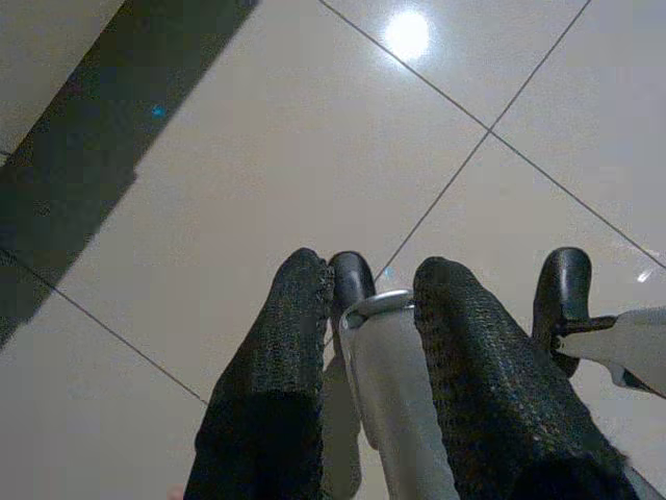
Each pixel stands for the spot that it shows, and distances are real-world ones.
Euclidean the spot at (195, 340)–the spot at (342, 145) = 36.0 cm.
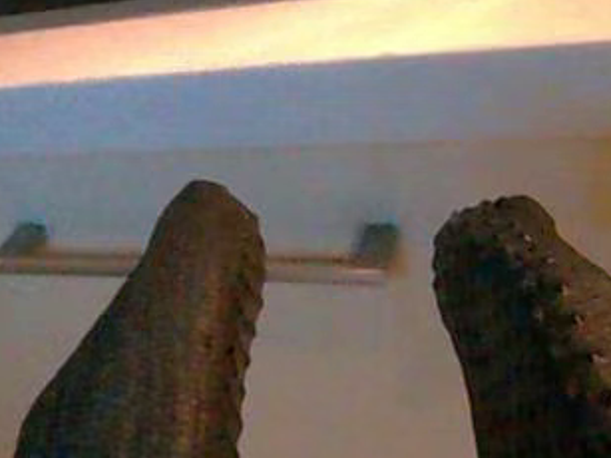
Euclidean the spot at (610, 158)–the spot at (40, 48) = 22.5 cm.
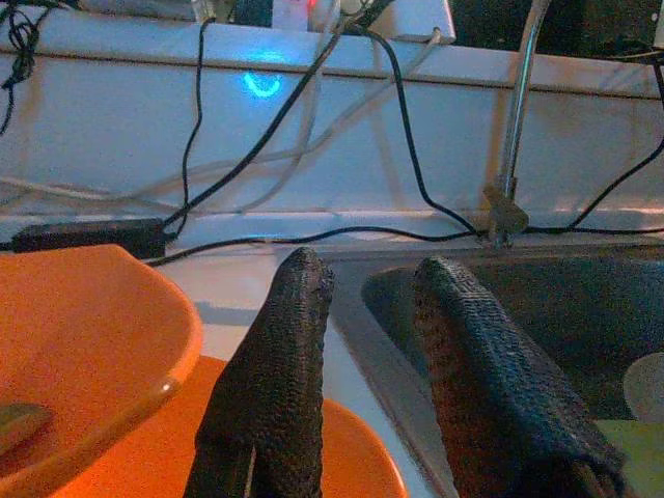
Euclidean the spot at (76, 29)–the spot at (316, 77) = 22.4 cm.
